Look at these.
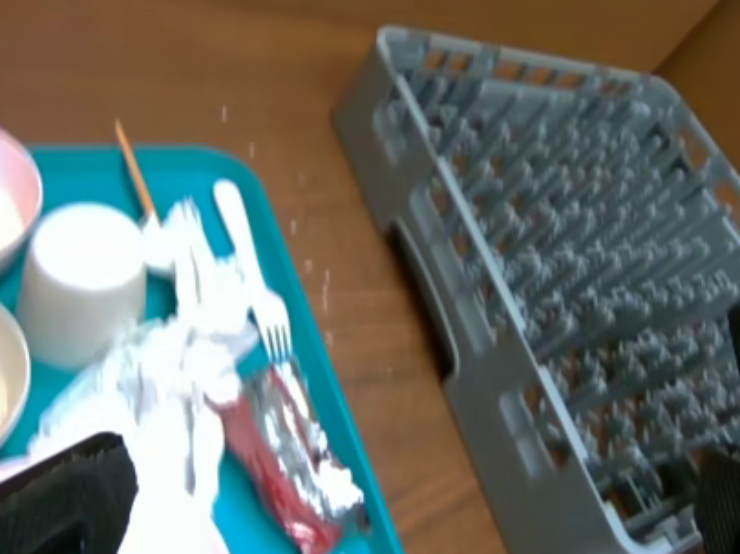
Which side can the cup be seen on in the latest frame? left
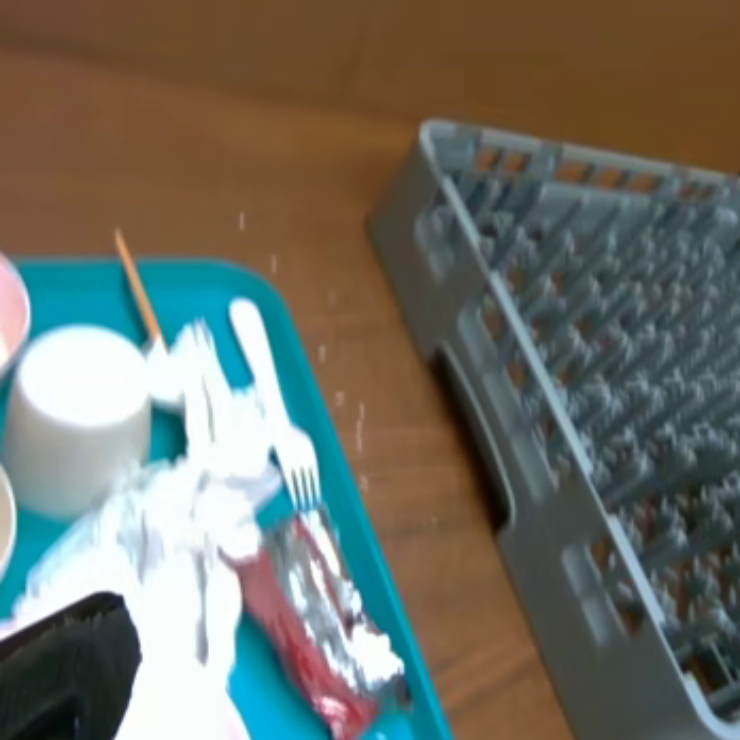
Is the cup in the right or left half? left
